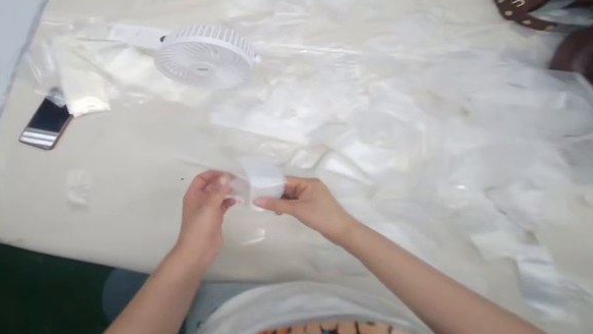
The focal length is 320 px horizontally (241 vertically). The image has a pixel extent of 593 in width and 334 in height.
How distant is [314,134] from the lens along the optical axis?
62.5 cm

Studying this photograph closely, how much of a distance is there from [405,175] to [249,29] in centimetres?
47.3

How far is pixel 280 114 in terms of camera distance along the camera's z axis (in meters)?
0.62

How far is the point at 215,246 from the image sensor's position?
0.45 m

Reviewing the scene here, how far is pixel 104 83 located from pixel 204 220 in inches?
16.39

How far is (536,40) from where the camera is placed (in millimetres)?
695

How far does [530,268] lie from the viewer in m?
0.69

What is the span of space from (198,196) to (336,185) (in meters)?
0.26

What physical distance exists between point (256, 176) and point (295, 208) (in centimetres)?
7.1

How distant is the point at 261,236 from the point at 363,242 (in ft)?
0.83

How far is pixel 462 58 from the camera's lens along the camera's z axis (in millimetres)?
659

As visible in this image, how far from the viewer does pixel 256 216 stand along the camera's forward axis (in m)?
0.64

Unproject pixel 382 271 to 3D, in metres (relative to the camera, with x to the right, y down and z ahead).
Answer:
(0.084, 0.140, 0.434)

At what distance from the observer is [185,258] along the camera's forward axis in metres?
0.42

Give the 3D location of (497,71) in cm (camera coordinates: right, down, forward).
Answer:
(37.1, -24.4, 66.3)

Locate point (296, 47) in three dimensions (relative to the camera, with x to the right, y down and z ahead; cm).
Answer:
(0.8, -31.7, 61.6)

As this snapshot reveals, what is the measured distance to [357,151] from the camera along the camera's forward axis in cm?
62.4
